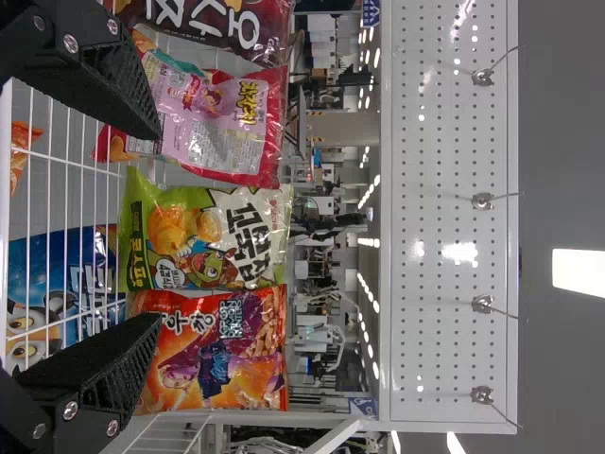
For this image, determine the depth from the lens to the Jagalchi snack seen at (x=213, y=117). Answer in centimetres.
48.7

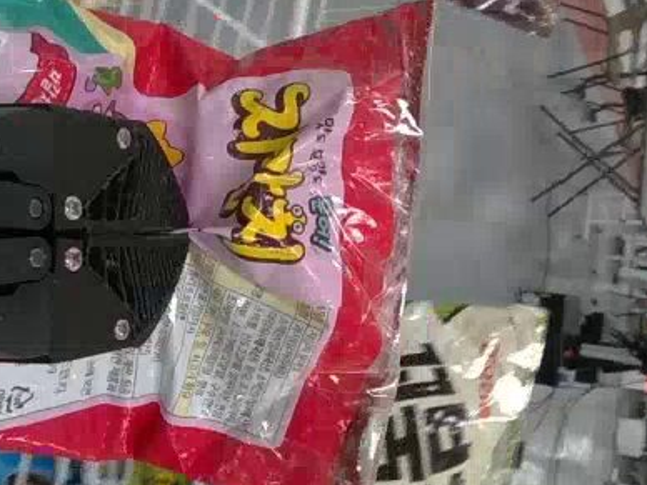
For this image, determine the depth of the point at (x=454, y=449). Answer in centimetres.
35.5

